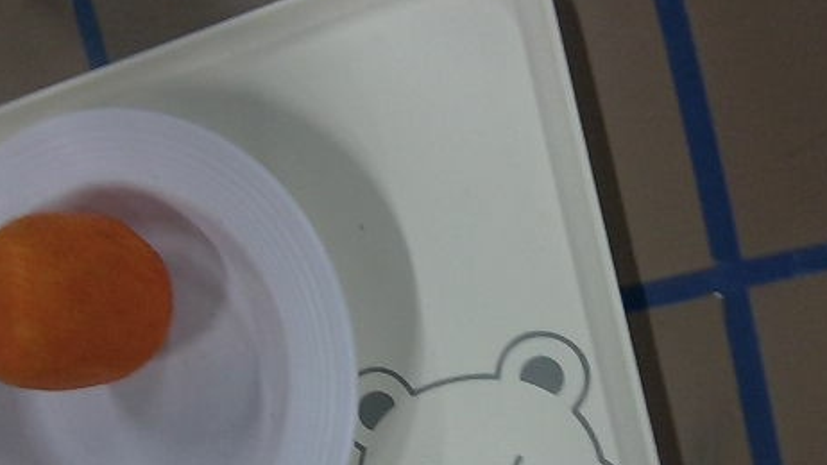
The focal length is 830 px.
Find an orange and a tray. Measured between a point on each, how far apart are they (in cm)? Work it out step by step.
Orange: pixel (68, 297), depth ~ 31.8 cm
Tray: pixel (398, 92), depth ~ 33.1 cm
Offset in the image plane ~ 15.0 cm
Depth offset = 33.1 - 31.8 = 1.3 cm
Distance = sqrt(offset in the image plane**2 + depth offset**2) = sqrt(15.0**2 + 1.3**2) = 15.1 cm
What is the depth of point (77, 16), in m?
0.377
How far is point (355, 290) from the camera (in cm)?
33.9
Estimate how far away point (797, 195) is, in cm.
29.0
